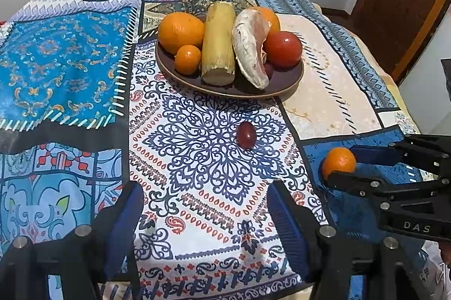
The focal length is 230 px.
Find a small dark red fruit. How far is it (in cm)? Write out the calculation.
Location: (246, 135)
Endpoints: (246, 121), (246, 150)
Apparent size = 150 - 121 = 29 px
True size: about 2.8 cm
Depth = focal length * true size / apparent size = 230 * 2.8 / 29 = 22.2 cm
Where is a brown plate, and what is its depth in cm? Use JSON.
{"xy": [295, 76], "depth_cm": 26.7}
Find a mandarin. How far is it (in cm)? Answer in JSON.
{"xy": [338, 160], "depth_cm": 18.7}
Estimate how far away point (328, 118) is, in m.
0.259
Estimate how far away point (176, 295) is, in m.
0.131
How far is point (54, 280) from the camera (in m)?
0.127
